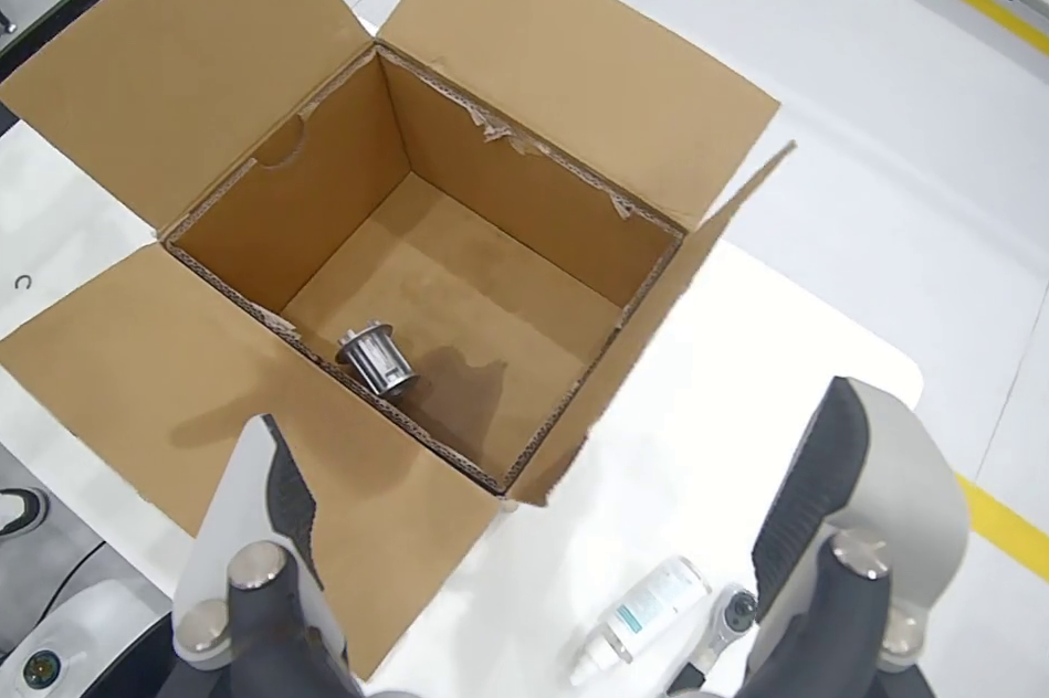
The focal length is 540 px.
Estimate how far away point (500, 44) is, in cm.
41.5
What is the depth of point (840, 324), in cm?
55.6
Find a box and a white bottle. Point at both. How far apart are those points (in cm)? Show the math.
Box: pixel (505, 176), depth ≈ 47.0 cm
White bottle: pixel (672, 589), depth ≈ 44.1 cm
Difference in the image plane ≈ 37.9 cm
Depth difference = 47.0 − 44.1 = 2.9 cm
Straight-line distance = √(difference in the image plane² + depth difference²) = √(37.9² + 2.9²) = 38.0 cm
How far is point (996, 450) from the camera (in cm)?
124.6
